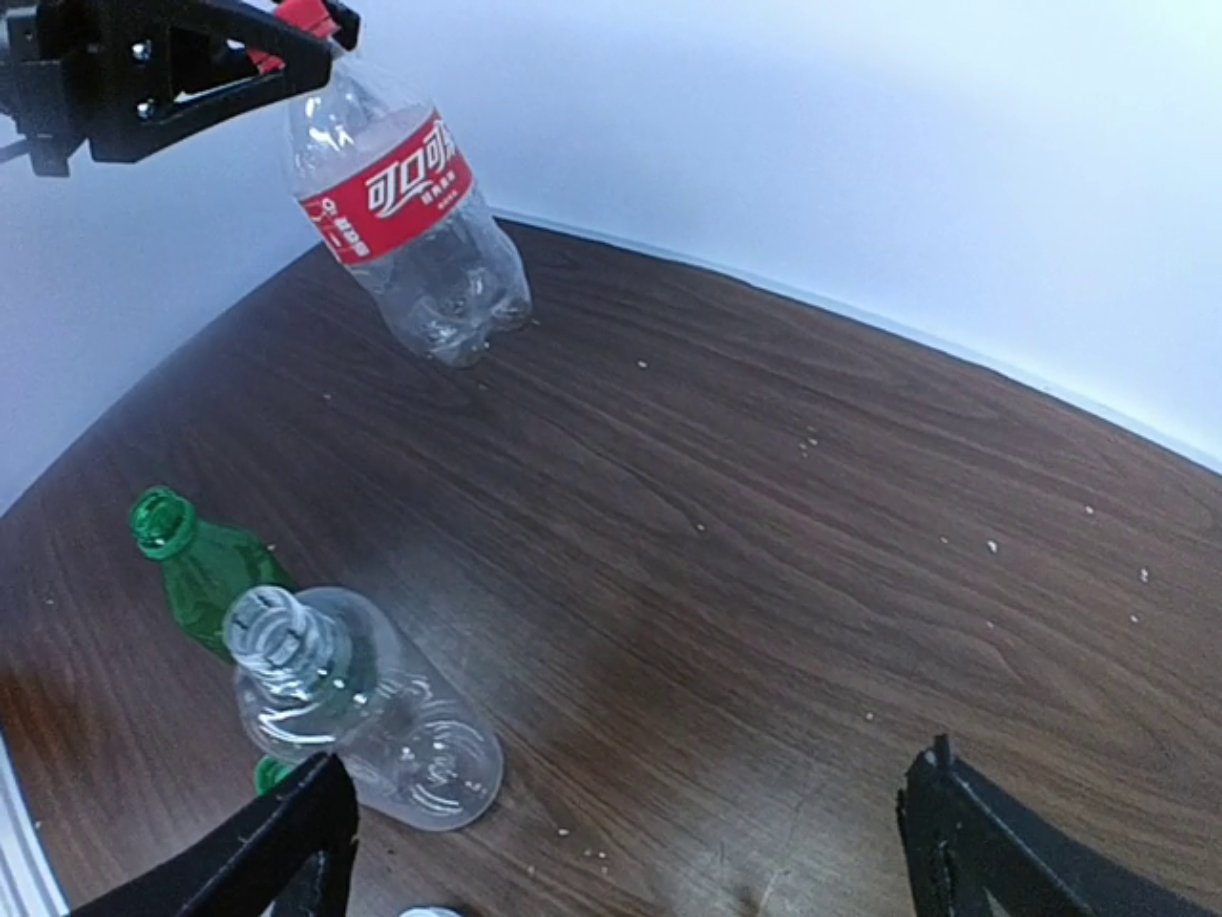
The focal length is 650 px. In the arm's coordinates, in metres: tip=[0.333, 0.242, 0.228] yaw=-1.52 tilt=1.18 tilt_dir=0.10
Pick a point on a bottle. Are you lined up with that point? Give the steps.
Bottle: pixel (333, 679)
Going straight down, the gripper lands at: (685, 898)
Gap right in the picture ~ -0.100 m
Gap up in the picture ~ 0.050 m
Picture right, in the arm's axes = (cos(yaw), sin(yaw)) = (cos(-1.52), sin(-1.52)) = (0.051, -0.999)
Picture up, in the arm's axes = (-sin(yaw), cos(yaw)) = (0.999, 0.051)
Move = gap right * picture right + gap up * picture up = -0.100 * (0.051, -0.999) + 0.050 * (0.999, 0.051) = (0.045, 0.102) m
Goal = tip + move = (0.333, 0.242) + (0.045, 0.102) = (0.378, 0.344) m
Length of the move = sqrt(0.045**2 + 0.102**2) = 0.111 m
Lined up (within 0.02 m)? 0.111 >= 0.02, so no
